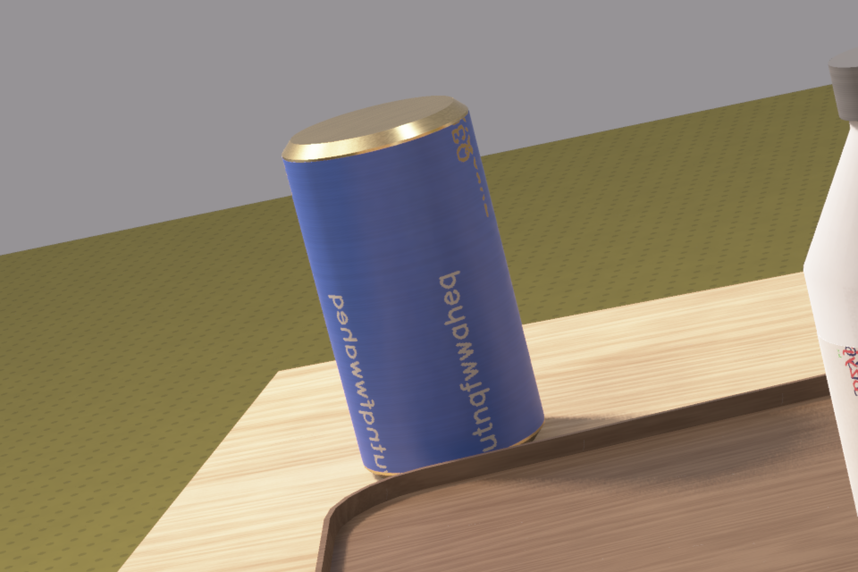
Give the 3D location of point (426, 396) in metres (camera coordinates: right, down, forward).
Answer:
(-0.001, 0.037, 0.939)

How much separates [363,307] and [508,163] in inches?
178.42

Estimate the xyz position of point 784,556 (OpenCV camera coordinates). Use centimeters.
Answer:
(10.1, 7.7, 78.7)

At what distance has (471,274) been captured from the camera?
0.937 m

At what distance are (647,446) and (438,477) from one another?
0.072 meters

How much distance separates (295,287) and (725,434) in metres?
3.945

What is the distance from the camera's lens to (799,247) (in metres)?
4.236

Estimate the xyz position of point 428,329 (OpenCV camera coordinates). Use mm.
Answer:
(0, 15, 934)

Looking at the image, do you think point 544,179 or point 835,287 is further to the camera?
point 544,179

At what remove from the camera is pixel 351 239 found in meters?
0.930

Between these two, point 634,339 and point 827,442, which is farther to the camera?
point 634,339

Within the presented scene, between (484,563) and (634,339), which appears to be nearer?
(484,563)

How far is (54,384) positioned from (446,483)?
12.123 feet

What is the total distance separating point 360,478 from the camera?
0.975 meters

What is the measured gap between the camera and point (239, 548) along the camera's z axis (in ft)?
3.054

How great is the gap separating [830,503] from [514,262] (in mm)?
3792

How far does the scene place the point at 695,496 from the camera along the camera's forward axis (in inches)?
33.72

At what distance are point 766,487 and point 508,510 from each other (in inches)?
3.46

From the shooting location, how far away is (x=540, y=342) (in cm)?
109.4

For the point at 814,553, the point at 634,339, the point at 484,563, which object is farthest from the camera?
the point at 634,339

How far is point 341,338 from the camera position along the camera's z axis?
949 mm

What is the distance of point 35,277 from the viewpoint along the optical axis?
5.520 metres

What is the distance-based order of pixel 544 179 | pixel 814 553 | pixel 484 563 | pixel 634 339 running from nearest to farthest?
pixel 814 553 < pixel 484 563 < pixel 634 339 < pixel 544 179
